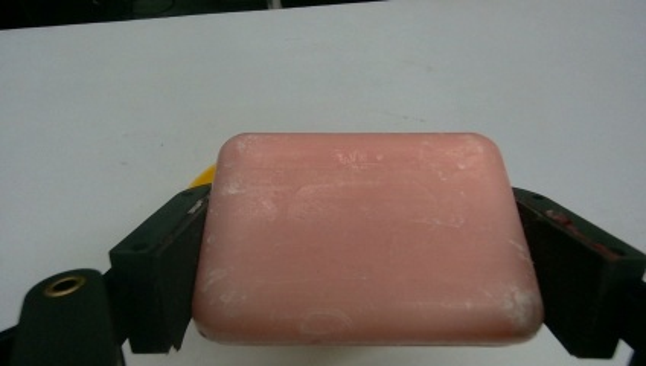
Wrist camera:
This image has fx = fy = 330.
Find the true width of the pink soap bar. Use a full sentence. The real width of the pink soap bar is roughly 4.9 cm.
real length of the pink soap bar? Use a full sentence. The length of the pink soap bar is about 7.2 cm.
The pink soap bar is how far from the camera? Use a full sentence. Seen from the camera, the pink soap bar lies at a depth of 7.2 cm.
